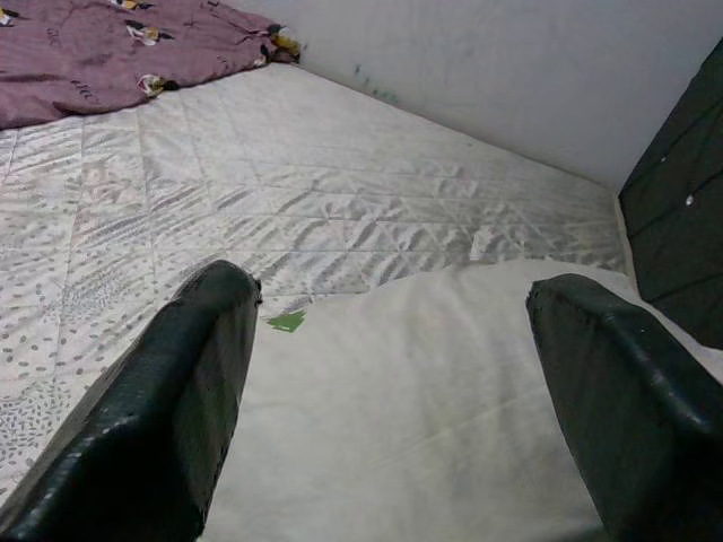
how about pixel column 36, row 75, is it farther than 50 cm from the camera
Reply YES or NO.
YES
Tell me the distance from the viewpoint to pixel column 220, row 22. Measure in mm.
around 1453 mm
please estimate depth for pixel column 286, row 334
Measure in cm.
around 41.3 cm
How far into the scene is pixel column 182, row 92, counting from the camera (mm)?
around 1117 mm
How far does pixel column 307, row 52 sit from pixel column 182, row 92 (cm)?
around 52.9 cm
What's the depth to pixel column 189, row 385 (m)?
around 0.062 m
